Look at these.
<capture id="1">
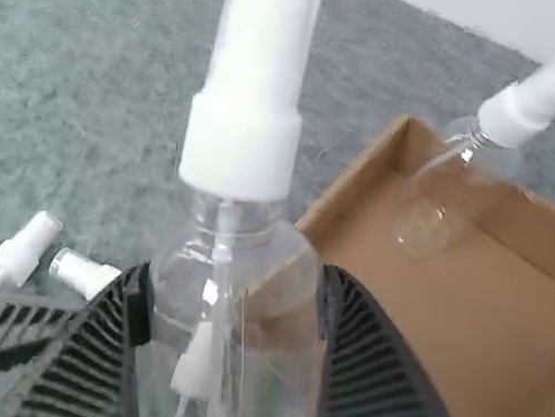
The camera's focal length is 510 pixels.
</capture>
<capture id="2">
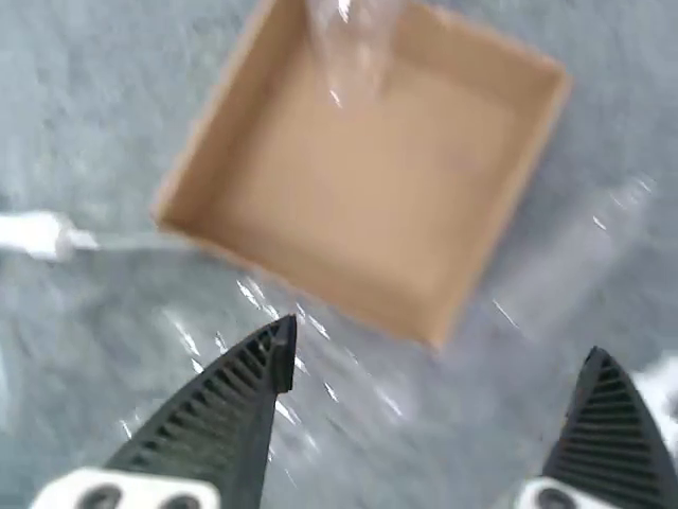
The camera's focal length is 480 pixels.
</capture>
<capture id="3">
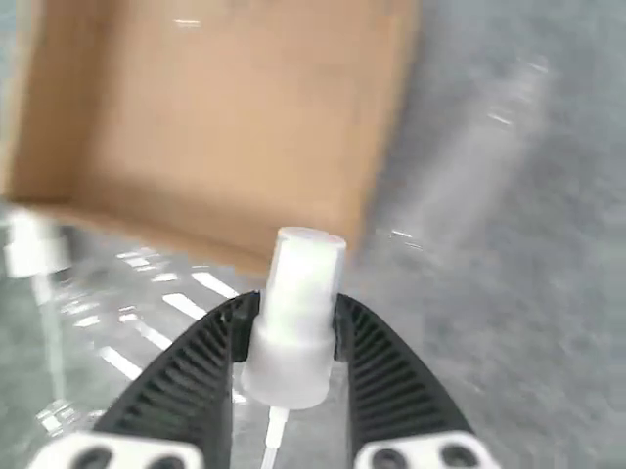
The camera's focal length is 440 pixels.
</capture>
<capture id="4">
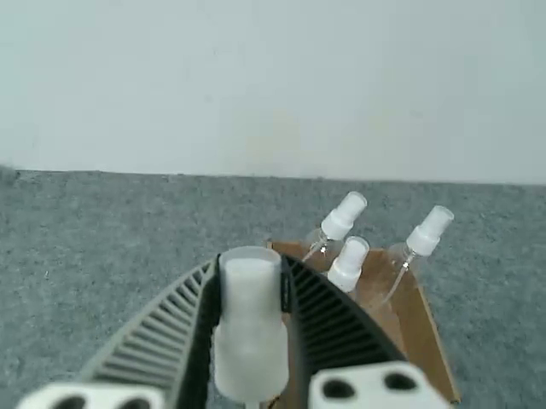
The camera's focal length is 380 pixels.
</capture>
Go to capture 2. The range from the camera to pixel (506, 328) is 323 mm.
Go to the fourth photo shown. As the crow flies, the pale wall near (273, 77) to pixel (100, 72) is 190 mm.
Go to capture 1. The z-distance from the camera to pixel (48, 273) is 340 mm.
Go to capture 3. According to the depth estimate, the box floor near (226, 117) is 246 mm from the camera.
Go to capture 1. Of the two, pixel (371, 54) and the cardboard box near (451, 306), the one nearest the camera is the cardboard box near (451, 306).
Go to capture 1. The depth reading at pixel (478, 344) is 357 mm.
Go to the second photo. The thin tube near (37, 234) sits 310 mm from the camera.
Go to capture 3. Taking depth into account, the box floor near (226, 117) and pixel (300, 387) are 170 mm apart.
